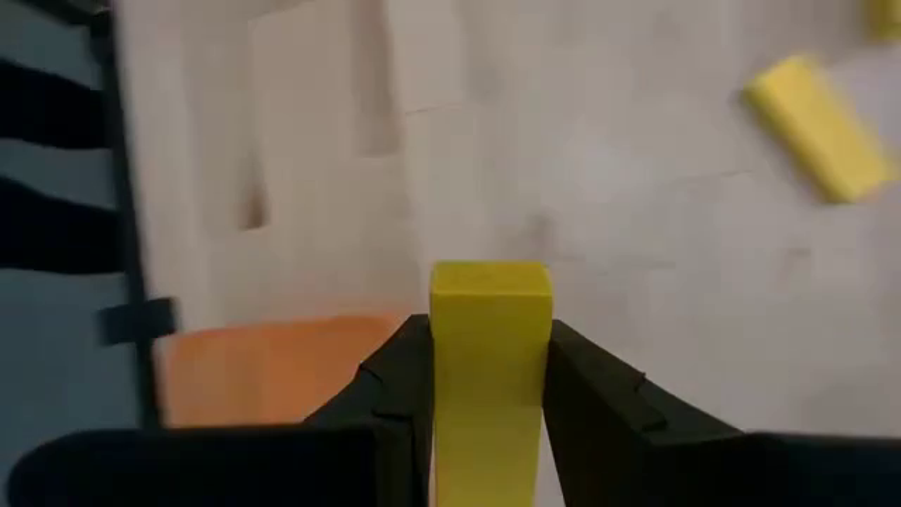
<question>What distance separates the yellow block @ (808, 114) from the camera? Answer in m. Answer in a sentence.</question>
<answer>Its depth is about 0.221 meters.</answer>
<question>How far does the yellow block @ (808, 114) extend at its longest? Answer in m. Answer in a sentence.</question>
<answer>I'd say 0.075 meters.</answer>
